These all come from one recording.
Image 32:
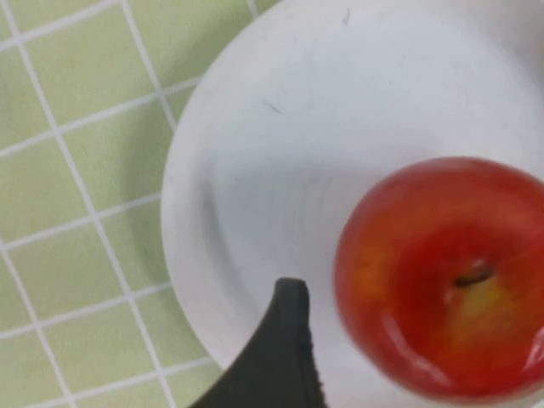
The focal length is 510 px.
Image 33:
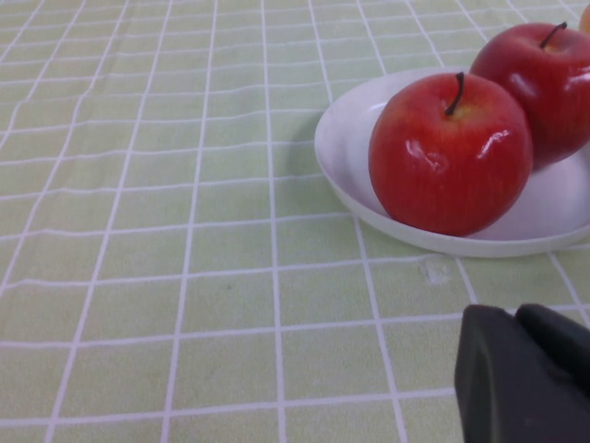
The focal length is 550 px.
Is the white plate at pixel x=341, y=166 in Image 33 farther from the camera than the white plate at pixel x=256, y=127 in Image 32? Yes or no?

yes

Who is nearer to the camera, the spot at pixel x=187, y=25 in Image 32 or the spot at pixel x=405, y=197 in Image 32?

the spot at pixel x=405, y=197 in Image 32

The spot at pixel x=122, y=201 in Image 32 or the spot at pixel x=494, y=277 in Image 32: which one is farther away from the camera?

the spot at pixel x=122, y=201 in Image 32

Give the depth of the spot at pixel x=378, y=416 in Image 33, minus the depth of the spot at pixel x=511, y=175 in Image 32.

7.0 centimeters

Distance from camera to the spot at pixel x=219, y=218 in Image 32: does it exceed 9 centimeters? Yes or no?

yes

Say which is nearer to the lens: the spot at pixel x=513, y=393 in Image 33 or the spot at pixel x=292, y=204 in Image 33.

the spot at pixel x=513, y=393 in Image 33

